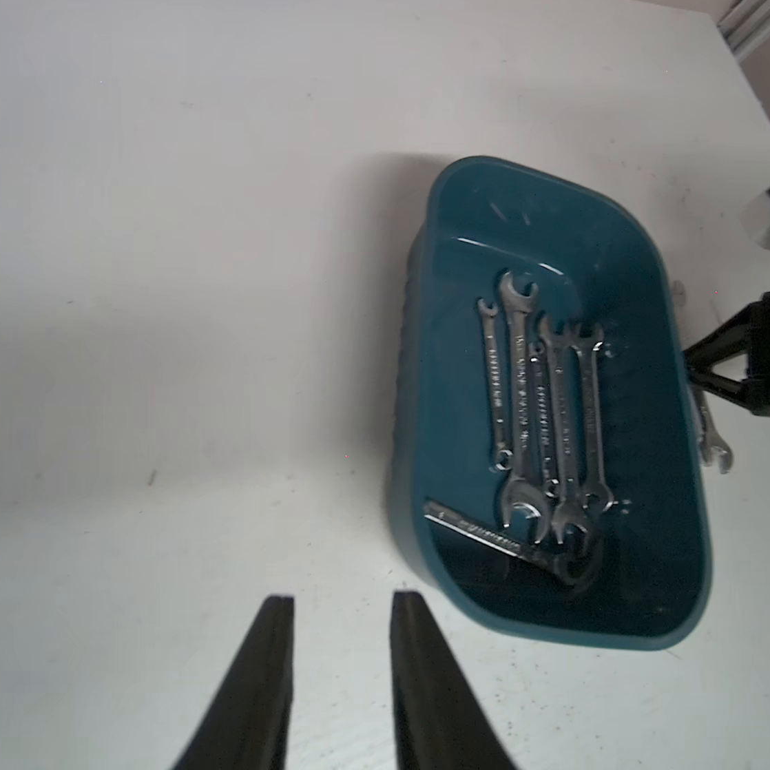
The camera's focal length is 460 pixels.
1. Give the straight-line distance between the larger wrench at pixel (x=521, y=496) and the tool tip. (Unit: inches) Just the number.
8.4
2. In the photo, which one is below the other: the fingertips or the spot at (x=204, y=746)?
the spot at (x=204, y=746)
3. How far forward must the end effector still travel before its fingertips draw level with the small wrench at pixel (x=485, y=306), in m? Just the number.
0.239
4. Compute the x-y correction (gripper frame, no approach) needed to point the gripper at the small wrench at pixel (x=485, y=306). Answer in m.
right 0.096 / down 0.033
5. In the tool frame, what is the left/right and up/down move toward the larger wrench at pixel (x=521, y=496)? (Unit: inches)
right 4.1 / down 4.4
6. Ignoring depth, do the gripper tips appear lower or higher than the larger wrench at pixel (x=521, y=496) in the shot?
lower
